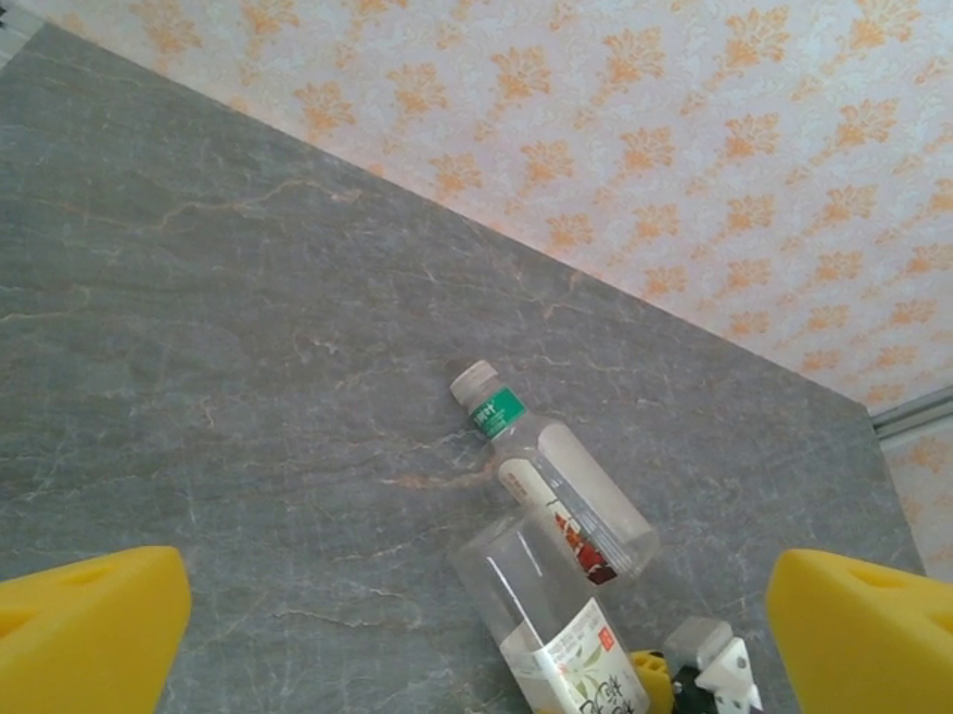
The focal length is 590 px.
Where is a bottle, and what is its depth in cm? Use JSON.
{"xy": [547, 469], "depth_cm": 44.8}
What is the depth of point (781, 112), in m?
0.520
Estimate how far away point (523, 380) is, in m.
0.560
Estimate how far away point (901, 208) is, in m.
0.592
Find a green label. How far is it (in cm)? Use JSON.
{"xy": [501, 409], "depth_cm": 47.0}
